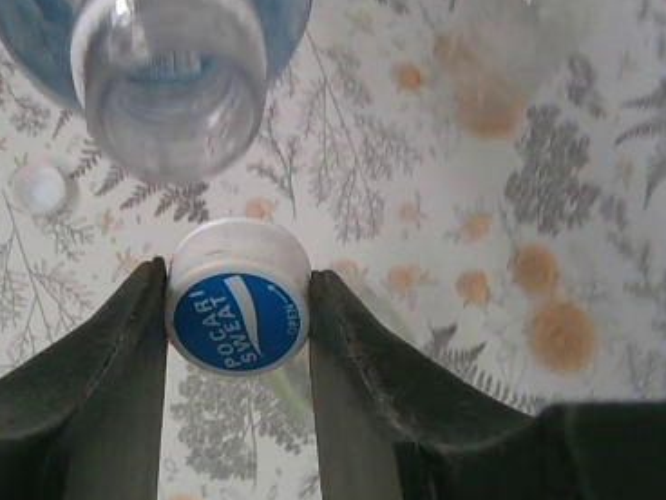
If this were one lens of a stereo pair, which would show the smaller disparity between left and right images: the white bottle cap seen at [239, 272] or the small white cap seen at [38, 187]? the small white cap
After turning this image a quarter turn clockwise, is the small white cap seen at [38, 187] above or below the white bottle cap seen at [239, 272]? above
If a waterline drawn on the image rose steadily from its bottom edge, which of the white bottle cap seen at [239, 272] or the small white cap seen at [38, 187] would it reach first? the white bottle cap
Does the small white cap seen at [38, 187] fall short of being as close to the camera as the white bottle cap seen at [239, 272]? yes
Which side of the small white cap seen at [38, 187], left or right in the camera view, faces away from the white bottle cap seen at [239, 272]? left
